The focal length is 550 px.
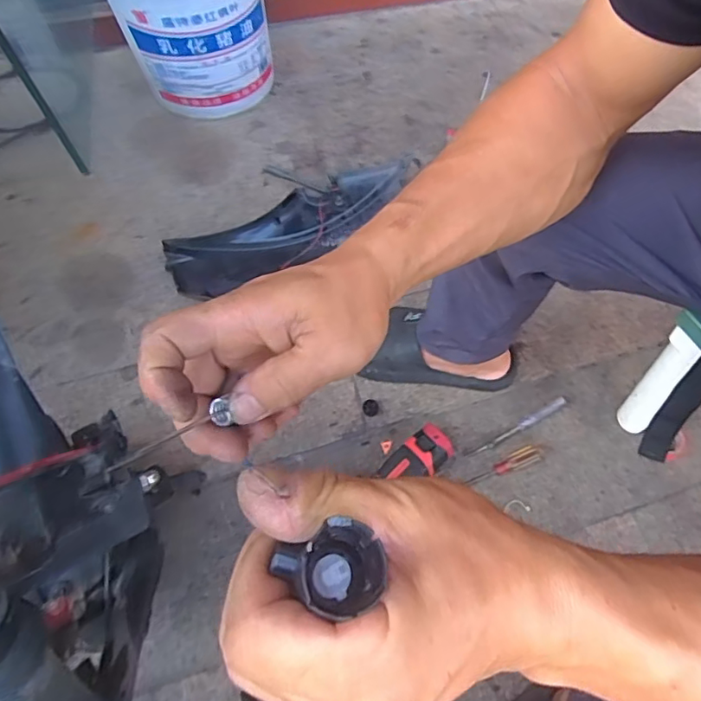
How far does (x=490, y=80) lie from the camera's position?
109.2cm

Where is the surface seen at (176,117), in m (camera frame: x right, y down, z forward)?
(-0.336, -0.464, 1.063)

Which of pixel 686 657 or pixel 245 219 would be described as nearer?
pixel 686 657

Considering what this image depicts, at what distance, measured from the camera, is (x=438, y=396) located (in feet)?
2.652

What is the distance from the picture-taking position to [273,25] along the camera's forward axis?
1.129m

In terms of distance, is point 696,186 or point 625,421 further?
point 625,421

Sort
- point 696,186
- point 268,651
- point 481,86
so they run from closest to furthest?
point 268,651, point 696,186, point 481,86

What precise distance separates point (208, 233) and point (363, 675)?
2.748ft

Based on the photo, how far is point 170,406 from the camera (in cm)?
24.9

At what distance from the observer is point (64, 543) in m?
0.412

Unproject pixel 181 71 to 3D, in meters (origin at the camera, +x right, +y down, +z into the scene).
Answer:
(-0.298, -0.502, 0.950)

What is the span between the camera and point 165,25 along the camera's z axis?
86.6cm

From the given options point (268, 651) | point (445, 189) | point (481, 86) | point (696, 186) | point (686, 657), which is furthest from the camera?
point (481, 86)

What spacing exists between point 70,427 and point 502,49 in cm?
109.4

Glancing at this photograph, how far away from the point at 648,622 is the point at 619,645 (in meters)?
0.013

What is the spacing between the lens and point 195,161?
3.324 feet

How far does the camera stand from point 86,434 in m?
0.637

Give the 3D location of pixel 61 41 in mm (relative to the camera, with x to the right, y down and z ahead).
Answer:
(-574, -627, 1089)

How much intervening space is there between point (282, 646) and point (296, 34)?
125.6 centimetres

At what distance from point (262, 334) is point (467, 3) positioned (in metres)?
1.263

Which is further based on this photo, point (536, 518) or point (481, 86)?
point (481, 86)

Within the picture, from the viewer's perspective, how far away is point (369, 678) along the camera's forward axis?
168 millimetres

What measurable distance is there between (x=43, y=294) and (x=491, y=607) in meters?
0.900
